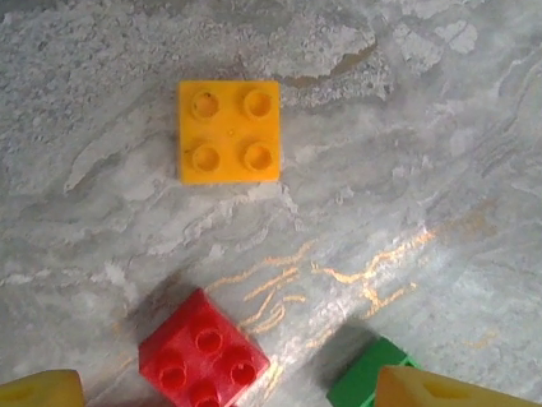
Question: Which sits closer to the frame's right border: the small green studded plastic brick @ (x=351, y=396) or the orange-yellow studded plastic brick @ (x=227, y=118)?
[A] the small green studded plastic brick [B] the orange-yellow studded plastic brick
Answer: [A]

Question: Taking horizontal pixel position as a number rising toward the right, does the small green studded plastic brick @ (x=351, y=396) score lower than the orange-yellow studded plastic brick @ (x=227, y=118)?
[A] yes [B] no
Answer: [B]

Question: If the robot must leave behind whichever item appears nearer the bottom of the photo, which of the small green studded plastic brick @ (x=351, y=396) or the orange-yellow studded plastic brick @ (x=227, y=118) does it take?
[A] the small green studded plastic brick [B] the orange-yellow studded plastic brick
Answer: [B]

